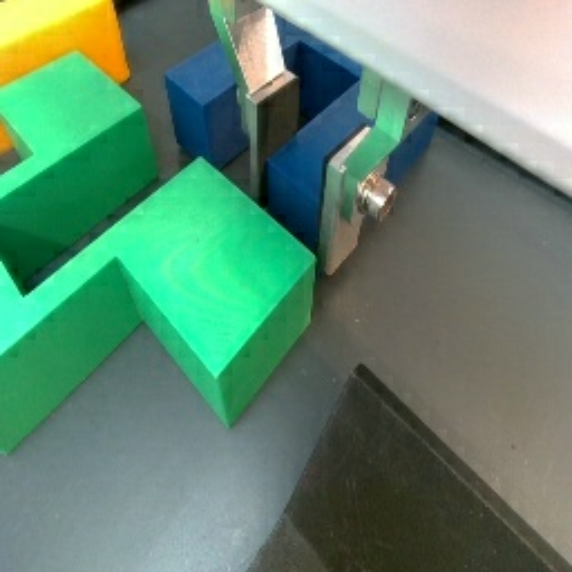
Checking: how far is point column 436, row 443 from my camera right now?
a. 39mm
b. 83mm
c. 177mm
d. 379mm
b
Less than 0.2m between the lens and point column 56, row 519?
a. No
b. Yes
b
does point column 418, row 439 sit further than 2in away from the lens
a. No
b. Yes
b
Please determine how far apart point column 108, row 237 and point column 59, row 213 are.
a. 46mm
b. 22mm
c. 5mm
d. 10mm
a
